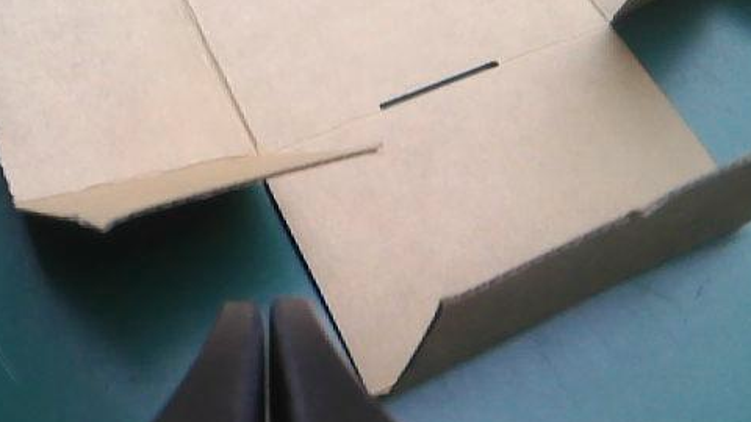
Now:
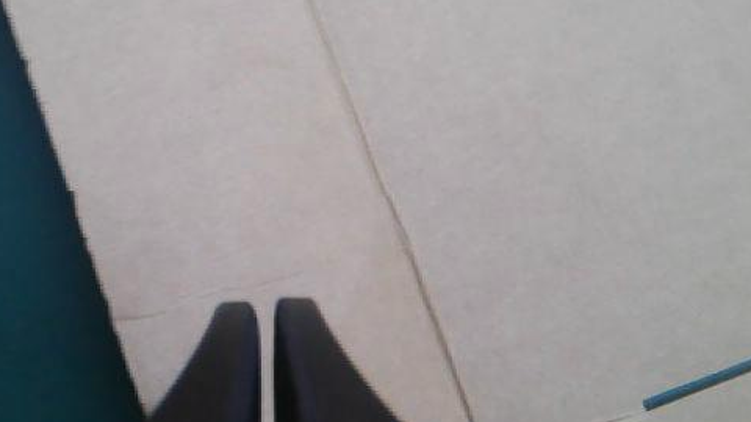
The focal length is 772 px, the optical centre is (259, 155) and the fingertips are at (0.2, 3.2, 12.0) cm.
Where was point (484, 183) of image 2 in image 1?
out of view
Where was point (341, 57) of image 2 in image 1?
out of view
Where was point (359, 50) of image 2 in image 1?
out of view
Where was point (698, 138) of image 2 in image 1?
out of view
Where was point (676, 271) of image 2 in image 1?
[396, 23]
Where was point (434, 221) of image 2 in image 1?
[213, 1]
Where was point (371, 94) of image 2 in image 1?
out of view
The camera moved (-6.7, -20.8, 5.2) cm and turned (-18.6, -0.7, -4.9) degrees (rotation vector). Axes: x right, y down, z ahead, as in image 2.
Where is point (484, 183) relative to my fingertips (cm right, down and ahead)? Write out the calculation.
Match in image 1: out of view, so can't triangulate
Estimated depth: about 27.2 cm
Right of the camera = (x - centre x) * depth / focal length = (484 - 259) * 27.2 / 772 = 7.9 cm
Down from the camera = (y - centre y) * depth / focal length = (183 - 155) * 27.2 / 772 = 1.0 cm
From the fingertips = (right, down, depth) - fingertips = (7.9, 1.0, 27.2) - (0.2, 3.2, 12.0) = (7.7, -2.2, 15.2) cm
Between the fingers? no
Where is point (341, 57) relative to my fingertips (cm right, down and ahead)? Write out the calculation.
Match in image 1: out of view, so can't triangulate
Estimated depth: about 27.5 cm
Right of the camera = (x - centre x) * depth / focal length = (341 - 259) * 27.5 / 772 = 2.9 cm
Down from the camera = (y - centre y) * depth / focal length = (57 - 155) * 27.5 / 772 = -3.5 cm
From the fingertips = (right, down, depth) - fingertips = (2.9, -3.5, 27.5) - (0.2, 3.2, 12.0) = (2.7, -6.7, 15.5) cm
Between the fingers? no
